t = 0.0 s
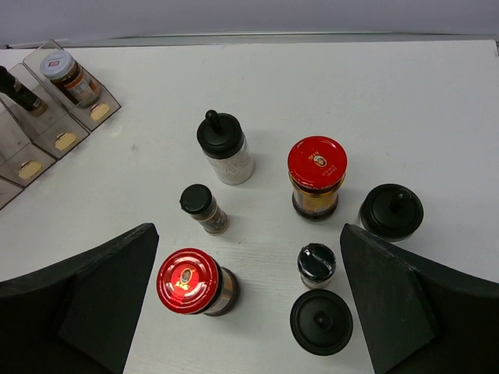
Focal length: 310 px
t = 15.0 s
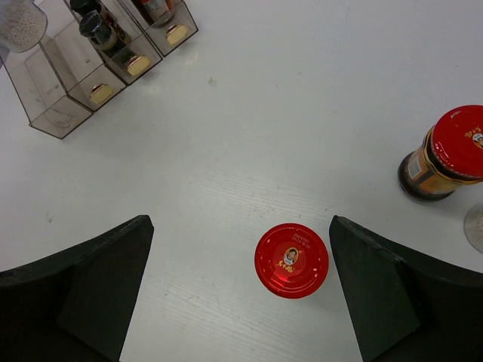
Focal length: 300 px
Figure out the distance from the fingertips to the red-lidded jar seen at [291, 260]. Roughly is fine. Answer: 131 millimetres
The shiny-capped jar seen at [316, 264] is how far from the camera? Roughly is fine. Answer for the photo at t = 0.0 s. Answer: 323 millimetres
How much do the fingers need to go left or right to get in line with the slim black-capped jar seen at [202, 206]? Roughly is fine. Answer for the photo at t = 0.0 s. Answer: 55 millimetres left
